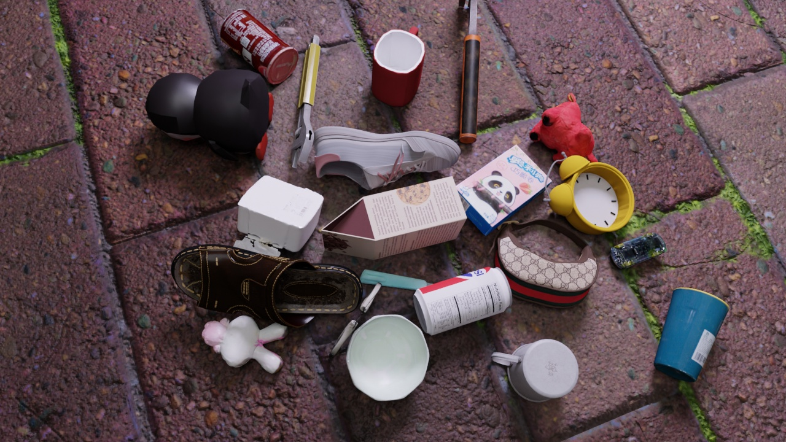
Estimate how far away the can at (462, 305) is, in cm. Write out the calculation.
Edge pixels: (416, 315), (509, 285)
Physical size parallel to the image plane ≈ 14.4 cm
Size in the image = √((509 − 416)² + (315 − 285)²) = 98 px
Focal length ≈ 560 px
Depth = focal length × physical size / size in the image = 560 × 14.4 / 98 = 82.3 cm
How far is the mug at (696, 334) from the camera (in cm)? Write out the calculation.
Edge pixels: (705, 291), (667, 375)
Physical size parallel to the image plane ≈ 13.5 cm
Size in the image = √((705 − 667)² + (375 − 291)²) = 92 px
Depth = focal length × physical size / size in the image = 560 × 13.5 / 92 = 82.2 cm
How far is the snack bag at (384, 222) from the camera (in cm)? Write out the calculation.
Edge pixels: (322, 240), (462, 205)
Physical size parallel to the image plane ≈ 21.8 cm
Size in the image = √((462 − 322)² + (240 − 205)²) = 144 px
Depth = focal length × physical size / size in the image = 560 × 21.8 / 144 = 84.8 cm
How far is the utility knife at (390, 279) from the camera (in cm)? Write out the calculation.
Edge pixels: (361, 274), (426, 286)
Physical size parallel to the image plane ≈ 10.2 cm
Size in the image = √((426 − 361)² + (286 − 274)²) = 66 px
Depth = focal length × physical size / size in the image = 560 × 10.2 / 66 = 86.5 cm
